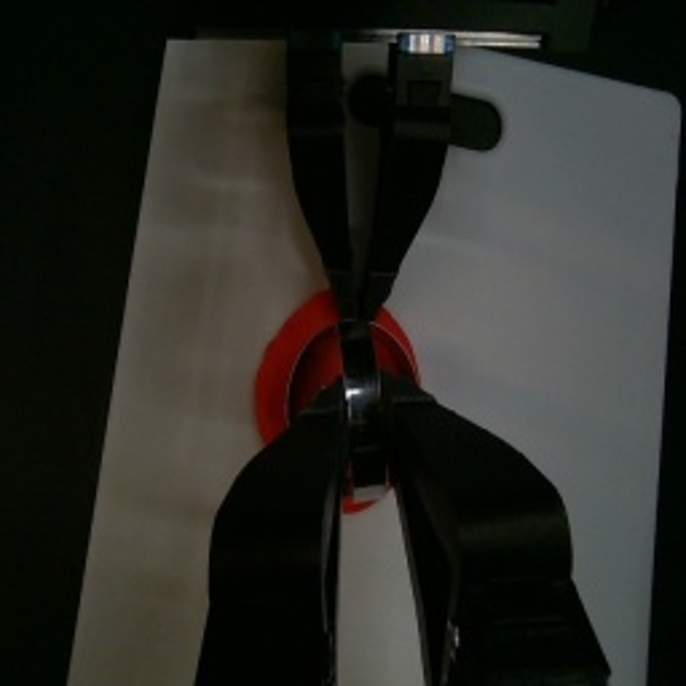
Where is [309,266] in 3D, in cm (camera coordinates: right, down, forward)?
(-1.5, -2.9, 20.9)

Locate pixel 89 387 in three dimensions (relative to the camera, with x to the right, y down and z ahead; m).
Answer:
(-0.120, 0.016, 0.200)

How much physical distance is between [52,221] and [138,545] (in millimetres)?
126

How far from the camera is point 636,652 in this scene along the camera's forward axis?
205 mm

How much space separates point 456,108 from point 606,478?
0.161 meters

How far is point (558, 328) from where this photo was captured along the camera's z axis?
21.2 cm

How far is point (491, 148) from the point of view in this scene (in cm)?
21.6

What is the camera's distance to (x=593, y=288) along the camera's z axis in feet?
0.703

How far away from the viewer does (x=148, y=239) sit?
8.12 inches

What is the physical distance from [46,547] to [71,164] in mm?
139

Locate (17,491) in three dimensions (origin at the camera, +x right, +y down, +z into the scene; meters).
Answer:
(-0.151, 0.052, 0.195)

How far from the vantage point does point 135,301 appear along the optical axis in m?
0.204

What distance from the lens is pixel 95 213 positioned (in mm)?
206

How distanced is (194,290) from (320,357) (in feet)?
0.220

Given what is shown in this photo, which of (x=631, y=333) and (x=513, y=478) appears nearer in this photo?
(x=513, y=478)

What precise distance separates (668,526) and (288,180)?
234 millimetres

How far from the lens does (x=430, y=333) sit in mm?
209

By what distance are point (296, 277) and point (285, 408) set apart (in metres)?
0.049

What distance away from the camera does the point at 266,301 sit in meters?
0.207
